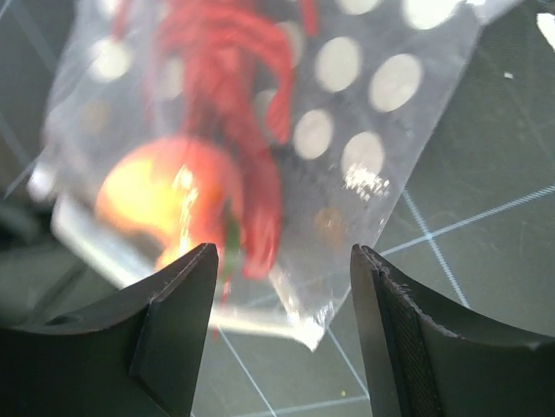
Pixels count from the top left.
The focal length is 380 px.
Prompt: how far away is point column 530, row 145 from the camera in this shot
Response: Approx. 20.1 centimeters.

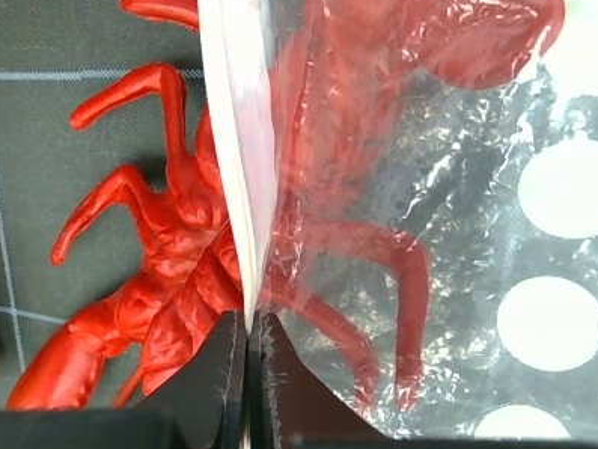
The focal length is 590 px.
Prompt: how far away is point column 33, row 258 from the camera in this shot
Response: Approx. 25.6 centimeters.

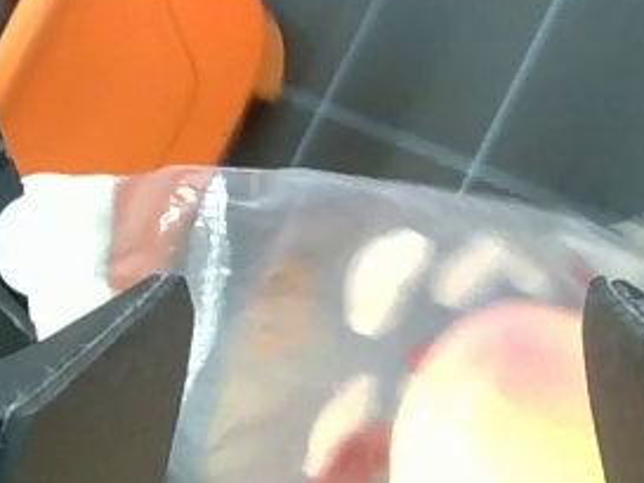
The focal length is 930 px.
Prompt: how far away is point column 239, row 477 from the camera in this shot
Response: Approx. 18.6 centimeters.

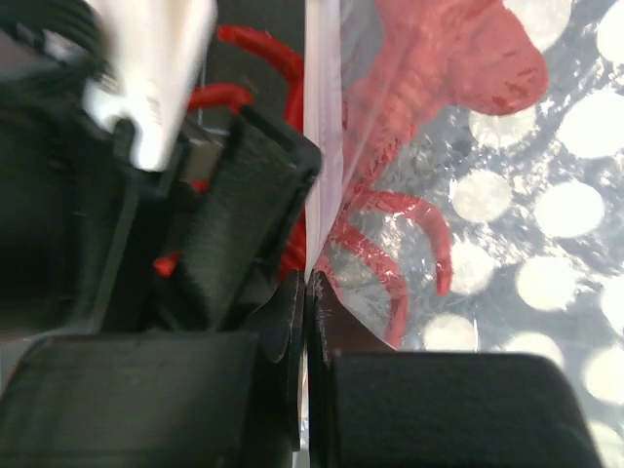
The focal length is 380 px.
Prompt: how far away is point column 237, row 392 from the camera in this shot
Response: Approx. 3.4 centimeters.

